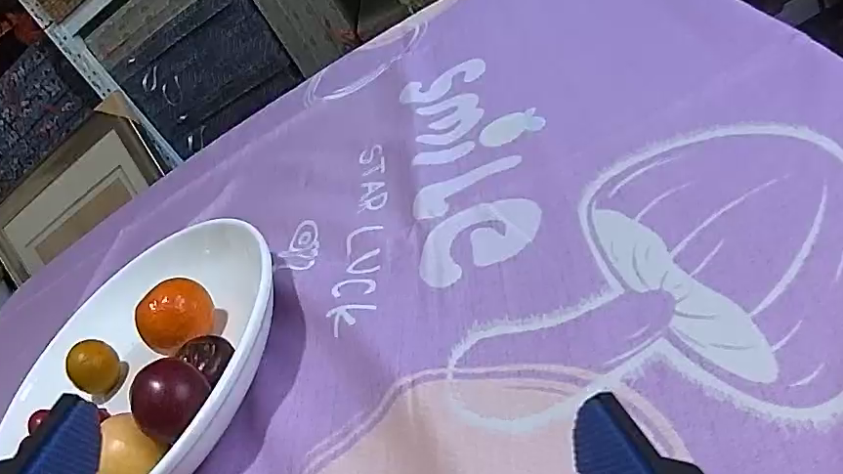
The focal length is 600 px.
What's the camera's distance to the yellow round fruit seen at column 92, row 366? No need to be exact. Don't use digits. thirty-seven centimetres
